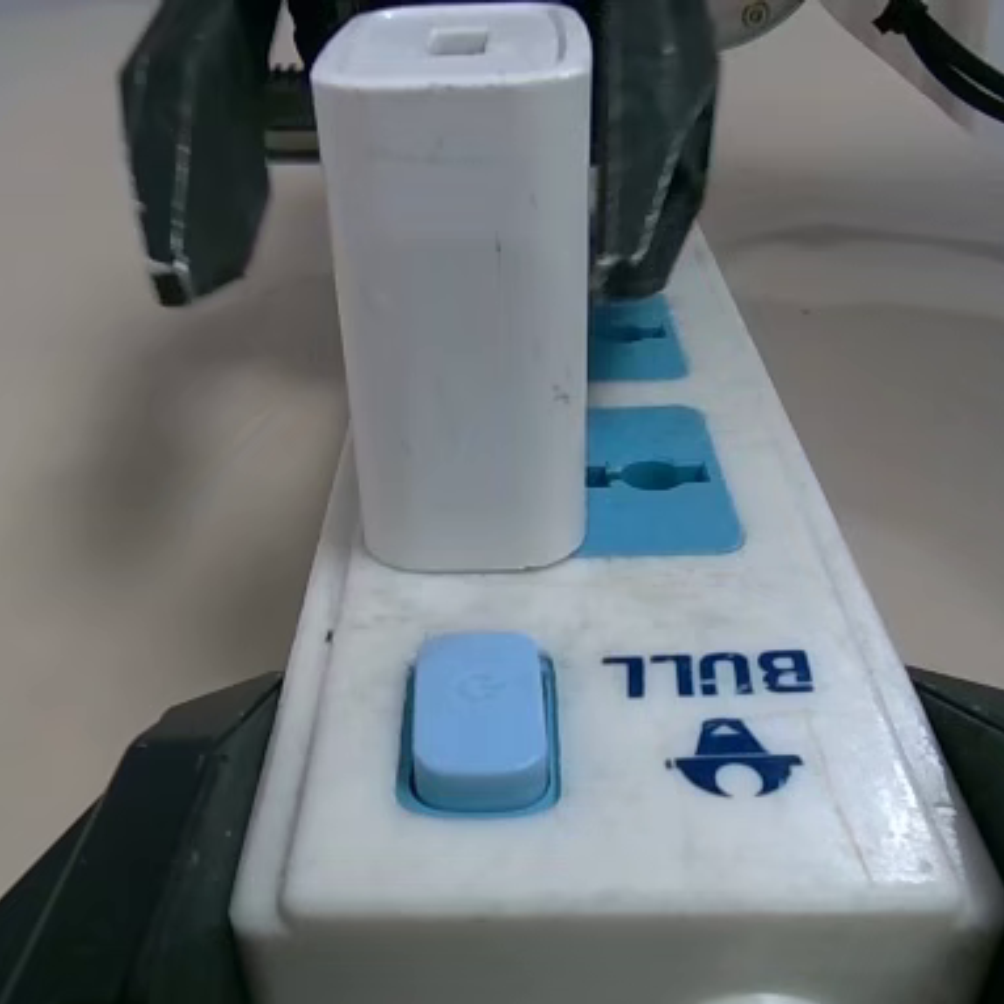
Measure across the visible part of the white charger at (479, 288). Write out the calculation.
Actual size ≈ 2.1 cm
Opposite edges: (336, 288), (588, 288)
Apparent size = 588 − 336 = 252 px
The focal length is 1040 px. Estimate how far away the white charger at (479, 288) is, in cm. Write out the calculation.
Depth = focal length × actual size / apparent size = 1040 × 2.1 / 252 = 8.7 cm
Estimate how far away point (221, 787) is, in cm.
7.9
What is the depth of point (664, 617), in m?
0.10
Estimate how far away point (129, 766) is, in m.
0.08
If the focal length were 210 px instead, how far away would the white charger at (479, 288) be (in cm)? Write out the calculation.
Depth = focal length × actual size / apparent size = 210 × 2.1 / 252 = 1.8 cm
